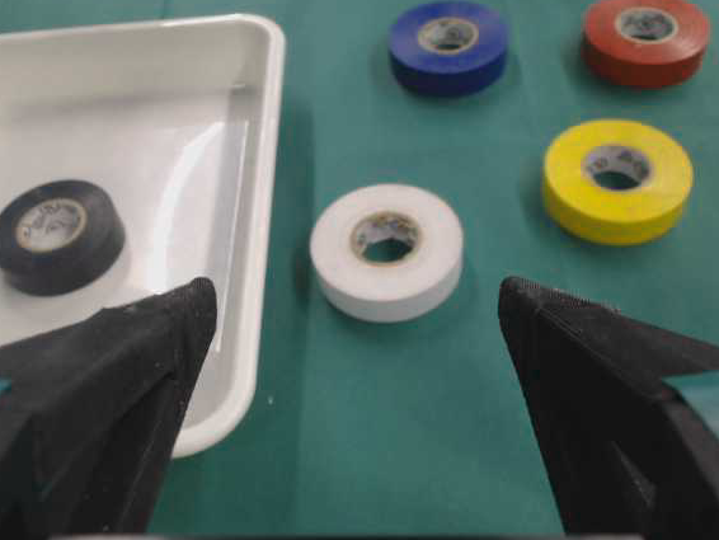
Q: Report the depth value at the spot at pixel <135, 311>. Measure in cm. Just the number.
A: 13.3
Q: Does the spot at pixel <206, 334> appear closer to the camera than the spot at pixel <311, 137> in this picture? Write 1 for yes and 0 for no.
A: 1
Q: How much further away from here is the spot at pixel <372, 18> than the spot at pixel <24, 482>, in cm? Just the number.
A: 46.2
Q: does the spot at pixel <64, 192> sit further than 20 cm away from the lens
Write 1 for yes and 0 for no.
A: 1
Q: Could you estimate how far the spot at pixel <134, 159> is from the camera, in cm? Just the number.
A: 48.1
